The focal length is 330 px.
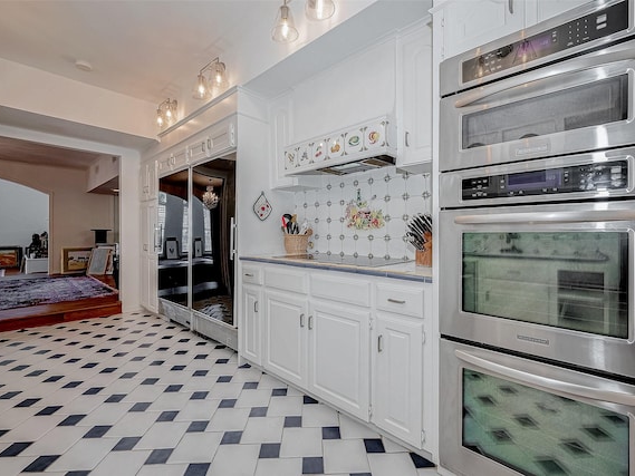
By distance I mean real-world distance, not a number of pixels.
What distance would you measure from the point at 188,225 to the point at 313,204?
1501 millimetres

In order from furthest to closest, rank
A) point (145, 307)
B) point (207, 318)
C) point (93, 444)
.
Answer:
point (145, 307) → point (207, 318) → point (93, 444)

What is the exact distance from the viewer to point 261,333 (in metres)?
2.62

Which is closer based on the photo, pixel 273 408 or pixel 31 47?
pixel 273 408

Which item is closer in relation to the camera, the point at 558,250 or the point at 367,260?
the point at 558,250

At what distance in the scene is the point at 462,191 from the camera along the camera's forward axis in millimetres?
1413

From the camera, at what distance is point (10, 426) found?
2023mm

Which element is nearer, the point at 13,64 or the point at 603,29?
the point at 603,29

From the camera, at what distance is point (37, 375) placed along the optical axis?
2748mm

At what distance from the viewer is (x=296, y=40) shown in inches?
90.4

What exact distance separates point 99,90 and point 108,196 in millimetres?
6533

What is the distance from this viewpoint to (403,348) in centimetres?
167

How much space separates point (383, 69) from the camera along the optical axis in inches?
84.6

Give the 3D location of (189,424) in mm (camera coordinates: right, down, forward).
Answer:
(-756, 1104, 1995)

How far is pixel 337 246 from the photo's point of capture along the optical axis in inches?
114

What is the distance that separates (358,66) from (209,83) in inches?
60.7

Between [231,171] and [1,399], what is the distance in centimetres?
228

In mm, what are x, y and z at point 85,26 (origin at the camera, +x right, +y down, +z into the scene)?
(-1925, -1765, 2839)

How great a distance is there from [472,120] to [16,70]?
4.37 meters

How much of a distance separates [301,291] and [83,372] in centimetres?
200

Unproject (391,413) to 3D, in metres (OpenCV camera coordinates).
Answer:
(0.39, 0.92, 1.72)

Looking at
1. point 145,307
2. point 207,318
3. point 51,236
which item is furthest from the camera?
point 51,236

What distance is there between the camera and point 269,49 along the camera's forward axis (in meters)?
2.56
